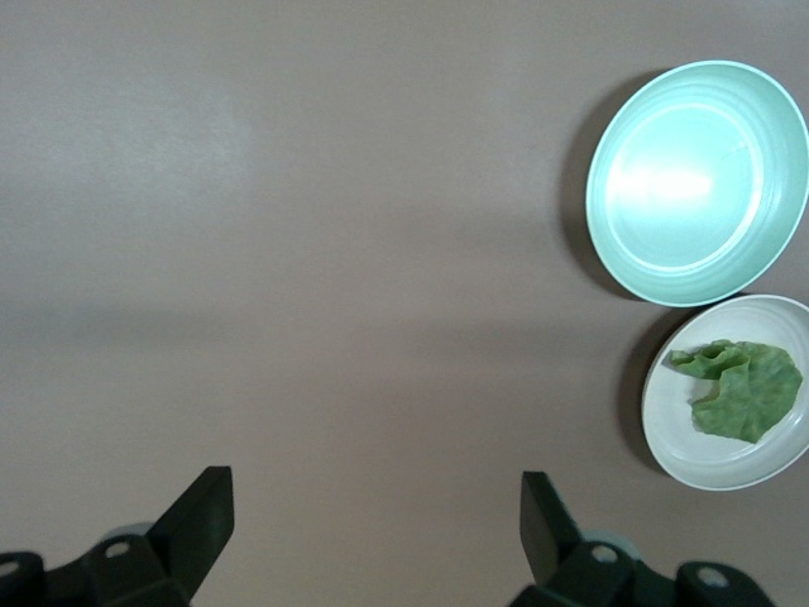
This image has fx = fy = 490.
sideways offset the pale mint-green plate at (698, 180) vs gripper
From here, 26.2 centimeters to the right.
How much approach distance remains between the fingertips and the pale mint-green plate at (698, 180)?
Something like 27.2 centimeters.
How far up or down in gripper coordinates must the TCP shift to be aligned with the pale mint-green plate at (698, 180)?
It's 15.1 centimeters up in the gripper's frame.
